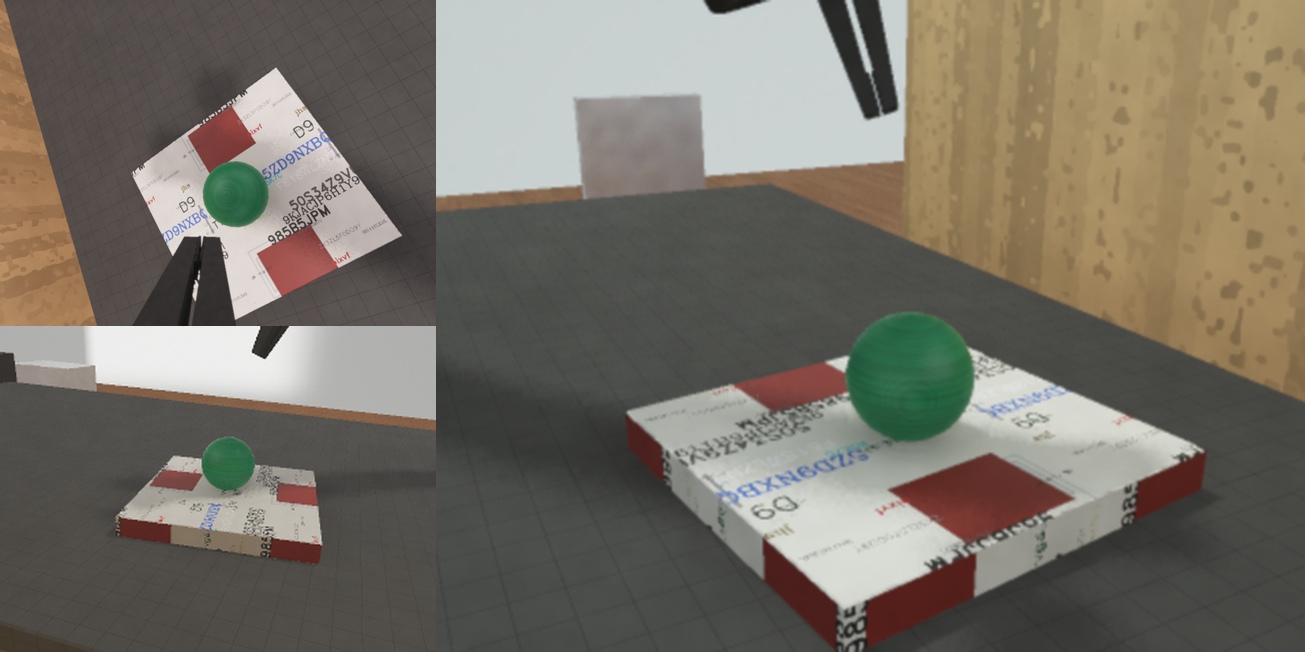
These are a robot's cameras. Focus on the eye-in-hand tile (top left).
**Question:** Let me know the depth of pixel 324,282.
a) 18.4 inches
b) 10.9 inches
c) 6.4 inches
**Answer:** b) 10.9 inches

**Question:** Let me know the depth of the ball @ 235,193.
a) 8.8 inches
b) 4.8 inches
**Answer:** a) 8.8 inches

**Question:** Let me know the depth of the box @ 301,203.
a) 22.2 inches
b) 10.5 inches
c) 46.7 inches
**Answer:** b) 10.5 inches

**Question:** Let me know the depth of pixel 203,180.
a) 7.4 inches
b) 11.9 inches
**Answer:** b) 11.9 inches

